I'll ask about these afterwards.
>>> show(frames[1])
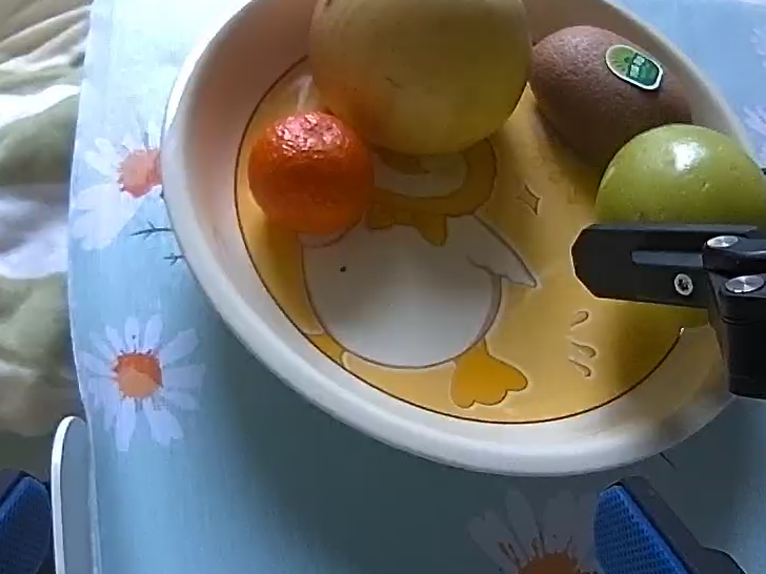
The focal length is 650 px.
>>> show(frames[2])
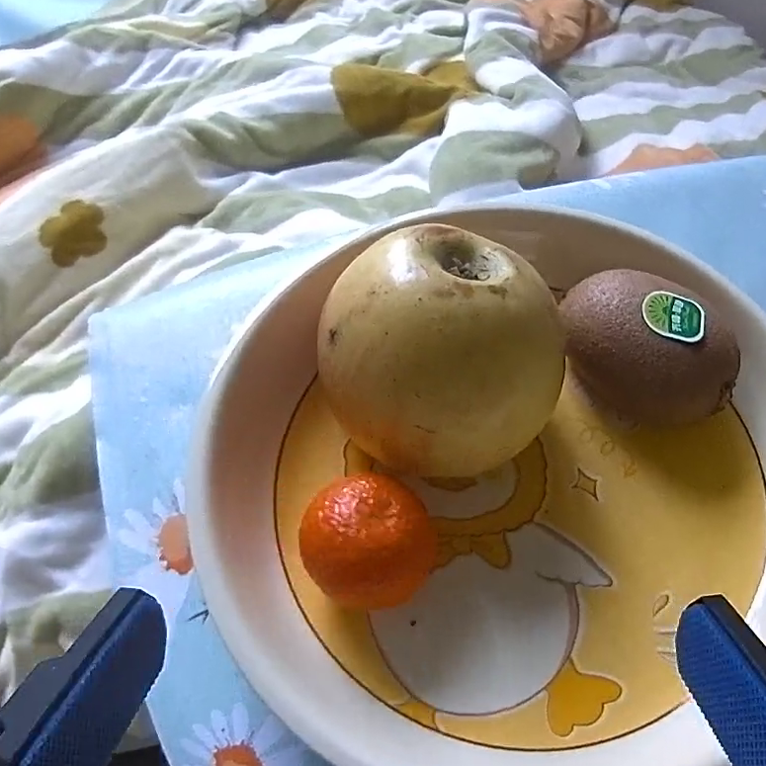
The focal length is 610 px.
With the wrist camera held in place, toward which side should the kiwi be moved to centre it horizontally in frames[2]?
Left
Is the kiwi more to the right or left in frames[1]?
Right
